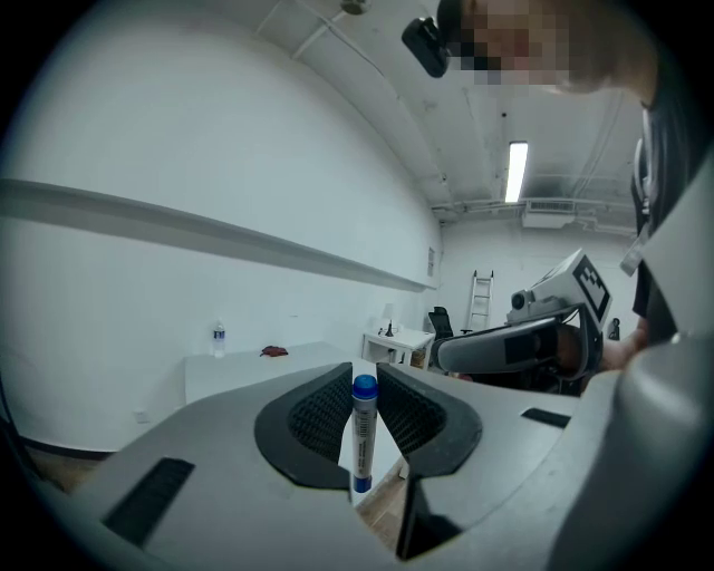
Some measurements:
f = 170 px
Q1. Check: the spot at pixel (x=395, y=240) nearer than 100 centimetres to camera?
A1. no

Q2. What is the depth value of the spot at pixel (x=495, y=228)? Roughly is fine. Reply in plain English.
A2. In camera coordinates, the spot at pixel (x=495, y=228) has a depth of 277 centimetres.

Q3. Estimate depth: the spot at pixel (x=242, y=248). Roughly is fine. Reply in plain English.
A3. Relative to the camera, the spot at pixel (x=242, y=248) sits at a depth of 80 centimetres.

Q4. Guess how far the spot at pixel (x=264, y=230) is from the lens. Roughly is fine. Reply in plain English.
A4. Along the camera's viewing axis, the spot at pixel (x=264, y=230) is 77 centimetres out.

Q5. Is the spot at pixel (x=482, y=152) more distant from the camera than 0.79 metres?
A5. yes

